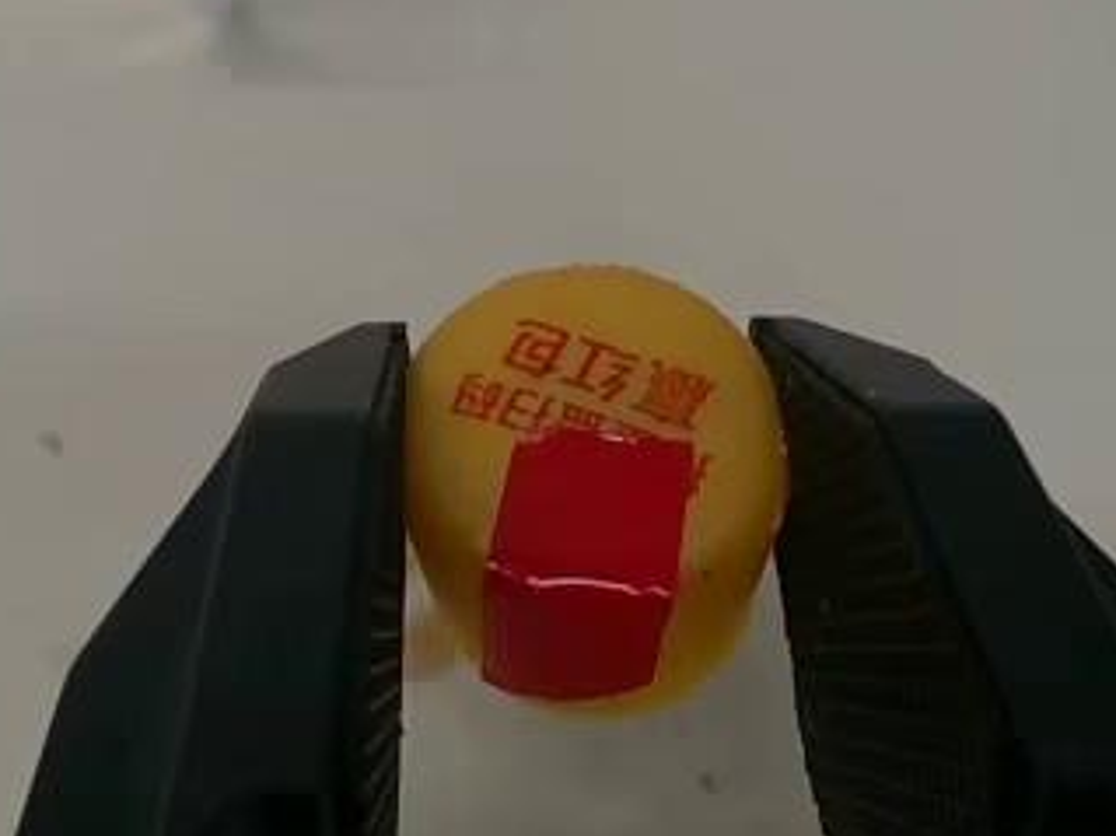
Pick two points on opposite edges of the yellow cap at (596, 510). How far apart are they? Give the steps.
True size ≈ 3.0 cm
Edge pixels: (596, 267), (596, 704)
Apparent size = 704 − 267 = 437 px
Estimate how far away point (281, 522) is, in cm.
7.2
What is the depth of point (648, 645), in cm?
8.5
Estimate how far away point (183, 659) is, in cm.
6.6
